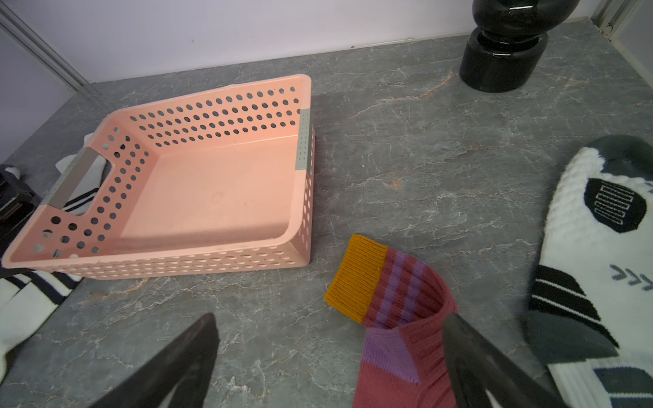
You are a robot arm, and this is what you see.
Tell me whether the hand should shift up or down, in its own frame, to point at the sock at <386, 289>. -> down
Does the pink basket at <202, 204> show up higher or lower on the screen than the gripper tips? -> higher
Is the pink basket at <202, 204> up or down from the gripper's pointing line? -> down
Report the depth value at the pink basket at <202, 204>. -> 31 cm
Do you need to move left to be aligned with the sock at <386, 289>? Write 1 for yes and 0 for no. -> 0
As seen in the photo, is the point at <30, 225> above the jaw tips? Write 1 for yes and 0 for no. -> 1
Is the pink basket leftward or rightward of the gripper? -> left
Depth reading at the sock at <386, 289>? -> 21 cm
